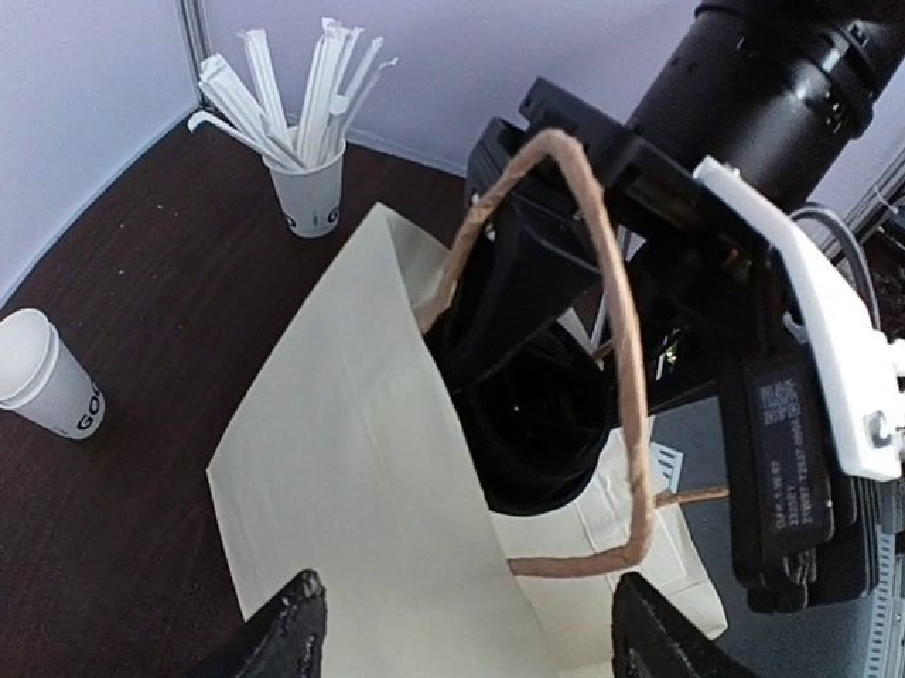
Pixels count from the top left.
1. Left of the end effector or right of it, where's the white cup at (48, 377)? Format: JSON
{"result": "left"}
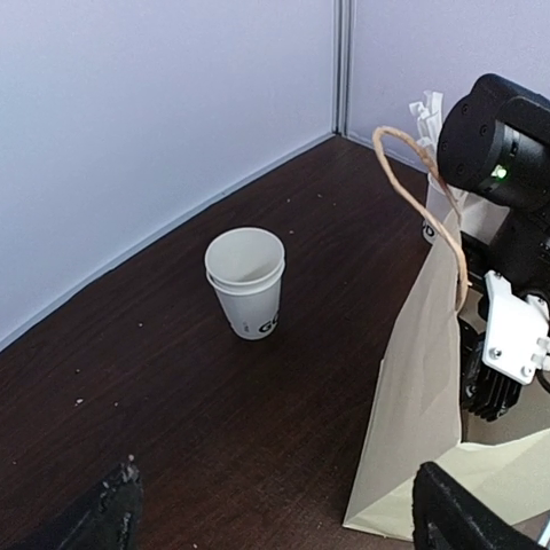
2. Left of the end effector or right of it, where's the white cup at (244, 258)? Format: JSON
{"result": "left"}
